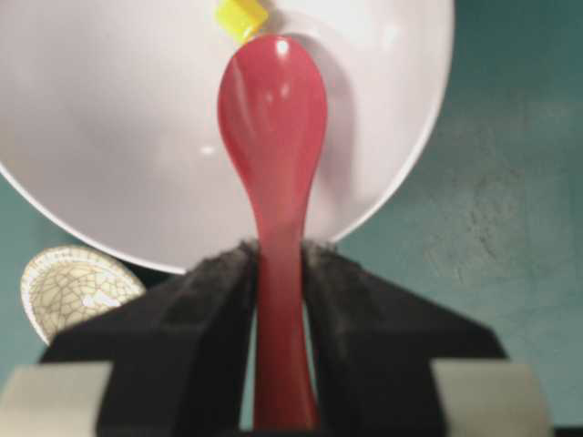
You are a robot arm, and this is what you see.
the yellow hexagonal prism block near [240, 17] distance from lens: 0.205 m
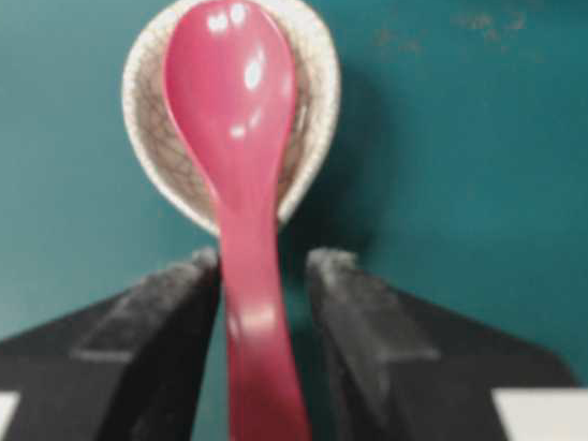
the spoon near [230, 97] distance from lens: 0.202 m
